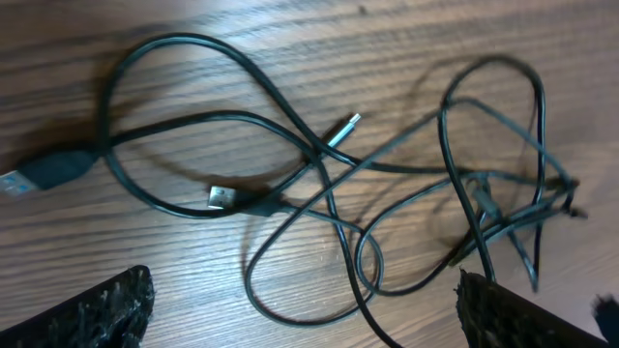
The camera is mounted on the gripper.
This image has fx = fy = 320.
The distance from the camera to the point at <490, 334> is 3.2 inches.
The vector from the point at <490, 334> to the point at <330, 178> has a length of 5.3 inches.
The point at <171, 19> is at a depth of 5.5 inches.
